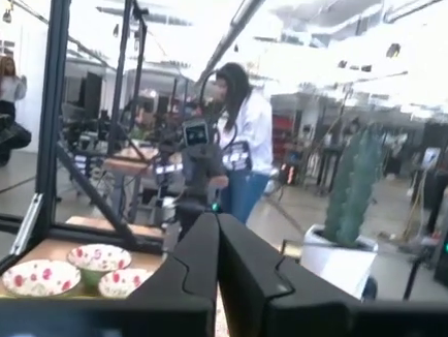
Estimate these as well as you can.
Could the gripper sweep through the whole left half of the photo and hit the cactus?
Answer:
no
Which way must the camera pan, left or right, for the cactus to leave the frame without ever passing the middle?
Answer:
left
